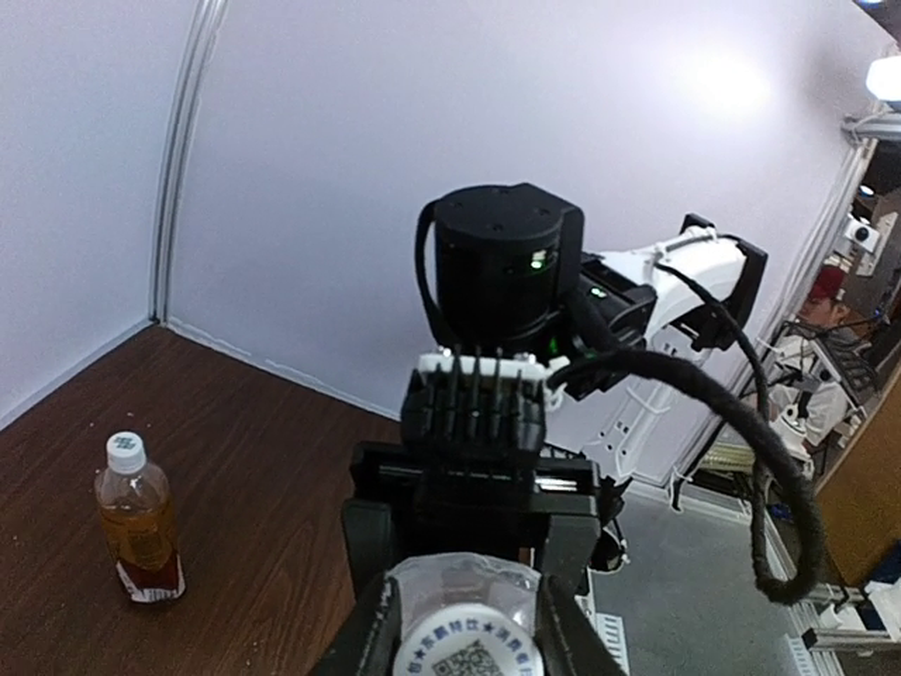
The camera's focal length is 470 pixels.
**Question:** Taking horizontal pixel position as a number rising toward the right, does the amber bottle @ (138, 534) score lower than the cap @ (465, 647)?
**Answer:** yes

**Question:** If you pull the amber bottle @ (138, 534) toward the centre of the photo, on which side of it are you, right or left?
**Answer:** right

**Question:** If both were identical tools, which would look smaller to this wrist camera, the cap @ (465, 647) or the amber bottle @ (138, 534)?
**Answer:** the amber bottle

